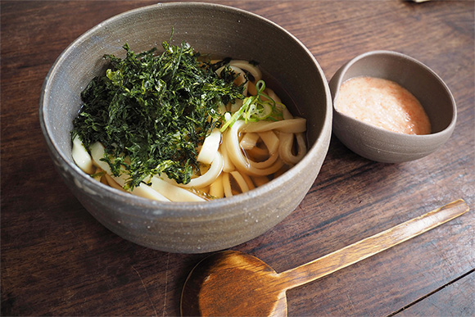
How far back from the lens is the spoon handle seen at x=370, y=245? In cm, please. 35.4 cm, roughly.
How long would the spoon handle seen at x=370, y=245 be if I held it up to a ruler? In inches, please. It measures roughly 4.9 in.
